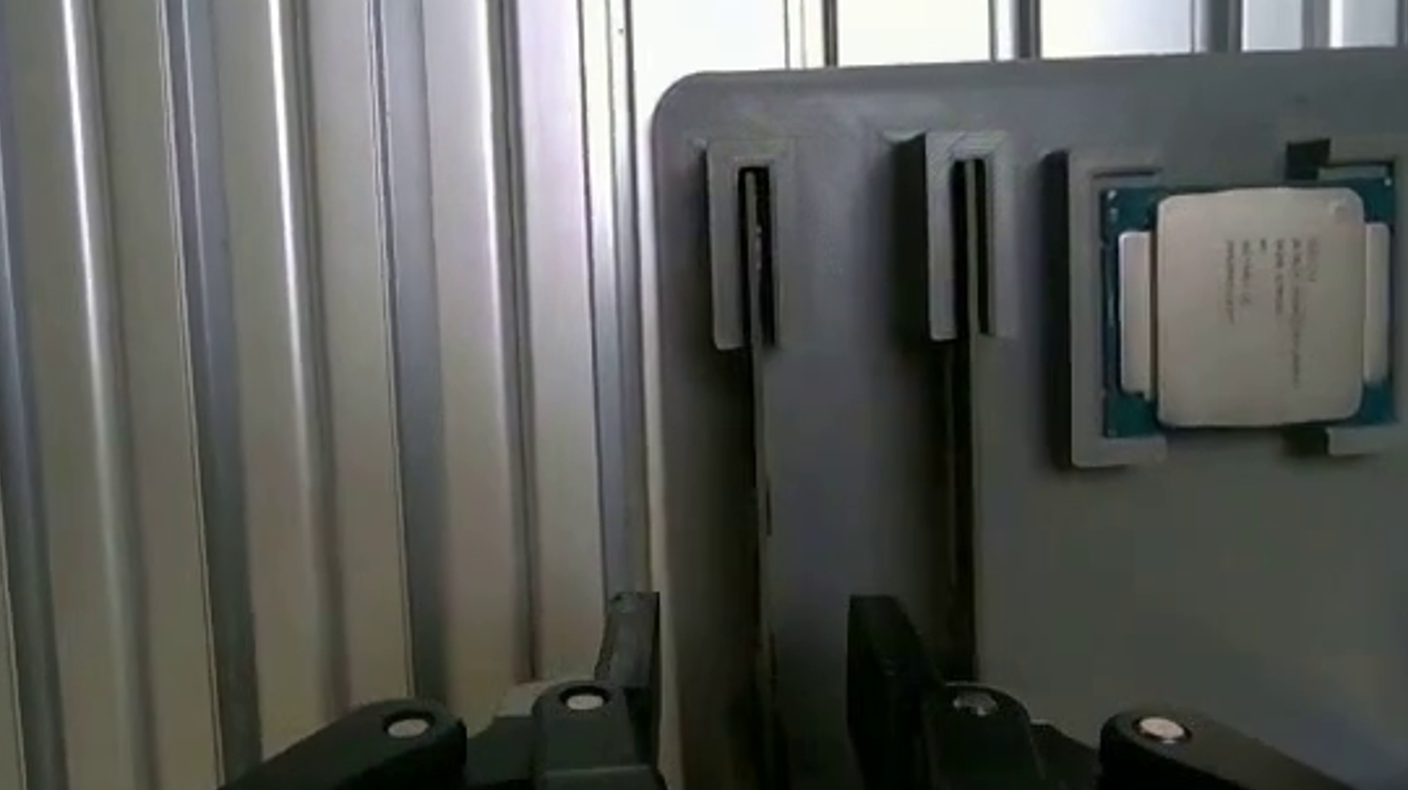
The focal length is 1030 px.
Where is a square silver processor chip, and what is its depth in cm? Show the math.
Pixel: (1258, 267)
Edges: (1260, 189), (1260, 426)
Span in the image = 426 − 189 = 237 px
True span ≈ 4.2 cm
Depth = focal length × true span / span in the image = 1030 × 4.2 / 237 = 18.3 cm
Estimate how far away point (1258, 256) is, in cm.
17.9
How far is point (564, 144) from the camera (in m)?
0.199
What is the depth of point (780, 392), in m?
0.195
